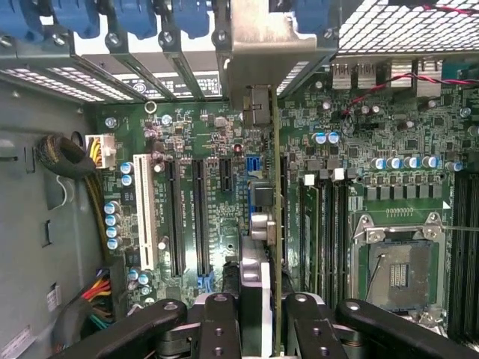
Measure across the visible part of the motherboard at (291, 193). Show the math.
Real size ≈ 27.5 cm
Edges: (103, 180), (454, 205)
Apparent size = √((454 − 103)² + (205 − 180)²) = 352 px
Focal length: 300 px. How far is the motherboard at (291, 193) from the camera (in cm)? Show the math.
Distance = focal length × real size / apparent size = 300 × 27.5 / 352 = 23.4 cm
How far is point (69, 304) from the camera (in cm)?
17.9
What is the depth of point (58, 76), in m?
0.138
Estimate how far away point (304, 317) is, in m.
0.092
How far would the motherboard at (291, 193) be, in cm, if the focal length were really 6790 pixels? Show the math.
Distance = focal length × real size / apparent size = 6790 × 27.5 / 352 = 530.5 cm
